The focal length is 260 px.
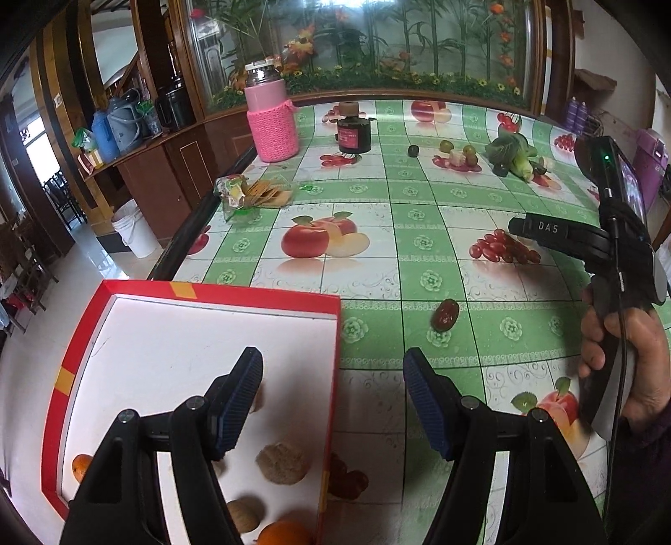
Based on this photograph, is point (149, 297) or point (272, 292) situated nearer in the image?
point (272, 292)

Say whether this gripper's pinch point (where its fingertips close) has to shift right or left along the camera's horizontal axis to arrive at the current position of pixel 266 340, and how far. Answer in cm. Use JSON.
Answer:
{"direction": "left", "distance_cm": 4.9}

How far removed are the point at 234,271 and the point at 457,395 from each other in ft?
0.753

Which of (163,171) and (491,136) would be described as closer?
(491,136)

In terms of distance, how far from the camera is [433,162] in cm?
36.5

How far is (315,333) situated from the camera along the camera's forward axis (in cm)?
18.9

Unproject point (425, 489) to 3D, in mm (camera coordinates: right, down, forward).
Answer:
(56, 126, 113)

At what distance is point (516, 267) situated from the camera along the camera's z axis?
0.214 meters

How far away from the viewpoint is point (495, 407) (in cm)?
13.9

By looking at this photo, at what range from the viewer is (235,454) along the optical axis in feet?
0.432

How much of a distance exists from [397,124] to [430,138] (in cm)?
7.8

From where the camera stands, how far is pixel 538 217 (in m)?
0.150

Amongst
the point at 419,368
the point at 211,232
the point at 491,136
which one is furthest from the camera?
the point at 491,136

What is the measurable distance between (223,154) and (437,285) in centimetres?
138.4

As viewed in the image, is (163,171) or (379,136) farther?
(163,171)

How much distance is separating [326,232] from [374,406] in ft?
0.589

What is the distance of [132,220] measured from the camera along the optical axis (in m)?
1.307

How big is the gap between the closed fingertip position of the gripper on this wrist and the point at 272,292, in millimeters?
72

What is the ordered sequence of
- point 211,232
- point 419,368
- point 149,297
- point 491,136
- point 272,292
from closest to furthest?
1. point 419,368
2. point 272,292
3. point 149,297
4. point 211,232
5. point 491,136

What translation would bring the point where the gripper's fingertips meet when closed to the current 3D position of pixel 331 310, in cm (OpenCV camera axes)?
(-0.1, -1.5, 5.6)

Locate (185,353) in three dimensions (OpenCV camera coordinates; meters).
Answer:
(-0.119, 0.056, 0.178)

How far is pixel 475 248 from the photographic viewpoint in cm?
23.4

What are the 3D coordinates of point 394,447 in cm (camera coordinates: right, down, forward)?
(3.8, 10.2, 13.5)

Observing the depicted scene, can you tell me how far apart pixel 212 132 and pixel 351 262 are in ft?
4.302

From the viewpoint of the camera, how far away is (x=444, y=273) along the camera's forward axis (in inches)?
8.61

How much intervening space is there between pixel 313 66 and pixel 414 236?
1.206 meters

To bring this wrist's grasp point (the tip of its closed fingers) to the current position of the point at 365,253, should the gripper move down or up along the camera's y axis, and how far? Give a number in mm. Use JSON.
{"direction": "up", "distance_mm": 63}
